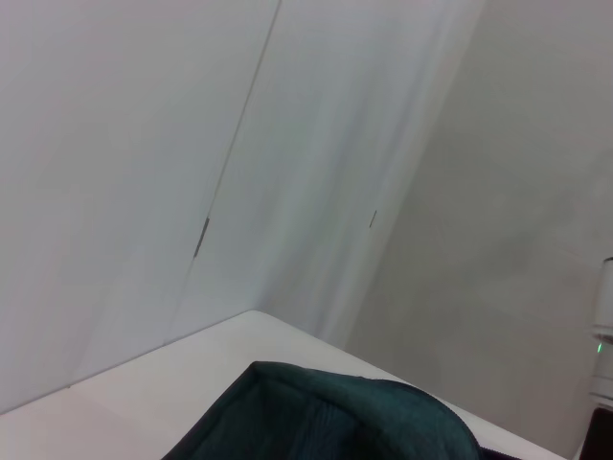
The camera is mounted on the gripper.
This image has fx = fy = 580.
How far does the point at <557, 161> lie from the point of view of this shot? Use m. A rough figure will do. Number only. 1.4
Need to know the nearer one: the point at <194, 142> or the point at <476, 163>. point at <194, 142>
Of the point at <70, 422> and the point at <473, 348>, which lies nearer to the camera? point at <70, 422>
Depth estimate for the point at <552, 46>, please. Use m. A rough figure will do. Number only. 1.4
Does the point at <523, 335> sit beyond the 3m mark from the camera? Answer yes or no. No.
